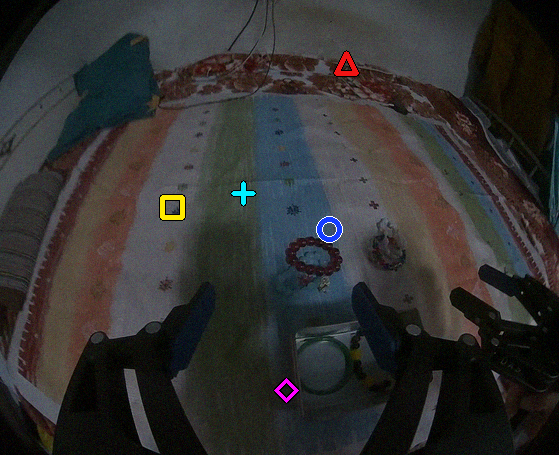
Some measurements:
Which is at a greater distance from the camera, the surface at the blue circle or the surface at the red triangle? surface at the red triangle
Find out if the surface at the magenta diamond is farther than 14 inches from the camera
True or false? False.
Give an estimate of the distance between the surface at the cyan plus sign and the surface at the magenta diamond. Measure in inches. 11.7
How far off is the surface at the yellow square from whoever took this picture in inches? 12.6
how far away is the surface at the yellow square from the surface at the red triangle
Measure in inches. 37.3
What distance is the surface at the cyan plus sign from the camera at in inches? 13.8
